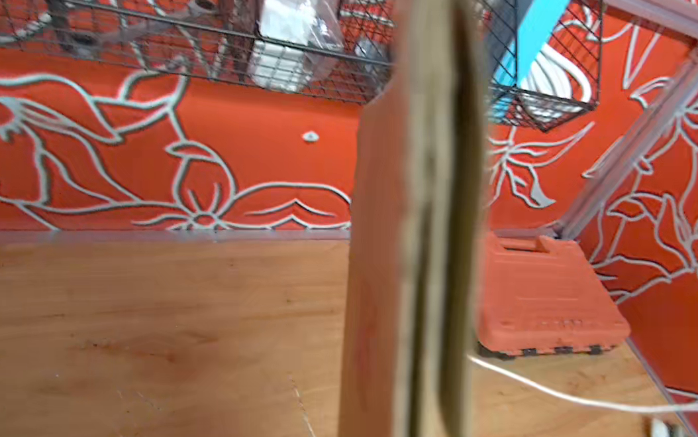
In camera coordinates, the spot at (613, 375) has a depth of 61.9 centimeters.
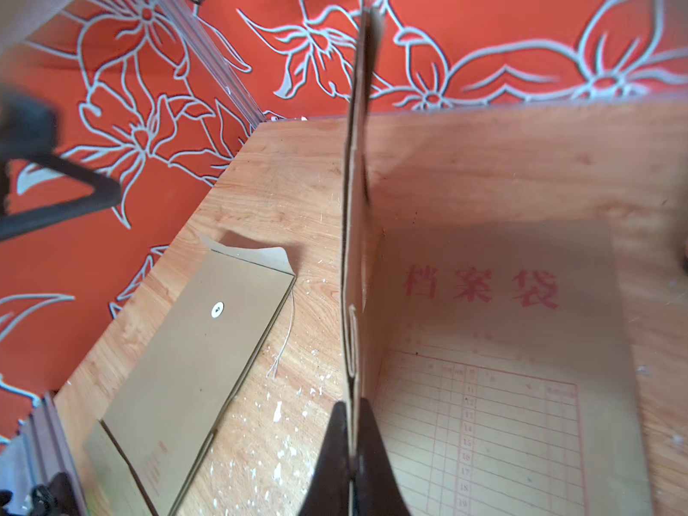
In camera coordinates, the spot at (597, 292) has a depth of 25.2 centimeters.
